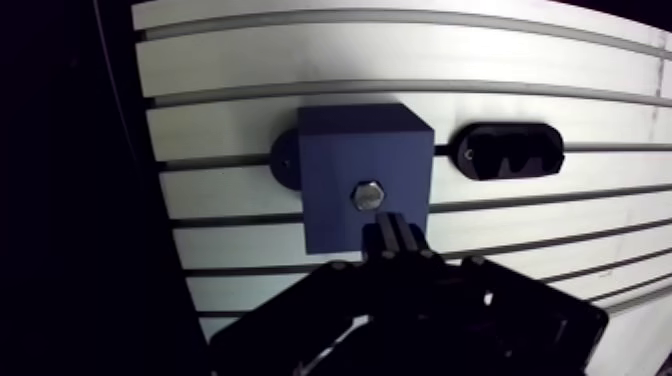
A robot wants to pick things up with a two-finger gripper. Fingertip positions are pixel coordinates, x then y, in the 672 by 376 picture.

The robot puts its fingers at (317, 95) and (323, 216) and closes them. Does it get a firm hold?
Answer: No

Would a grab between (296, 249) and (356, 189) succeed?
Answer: No

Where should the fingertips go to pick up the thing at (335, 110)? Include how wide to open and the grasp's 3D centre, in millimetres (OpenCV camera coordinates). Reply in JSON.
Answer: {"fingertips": [[373, 213], [376, 93]], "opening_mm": 80, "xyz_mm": [34, -22, 237]}

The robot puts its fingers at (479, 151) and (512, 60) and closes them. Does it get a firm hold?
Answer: No

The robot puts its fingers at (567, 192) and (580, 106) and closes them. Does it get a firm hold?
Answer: No

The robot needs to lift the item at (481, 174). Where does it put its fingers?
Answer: [[494, 191], [527, 105]]

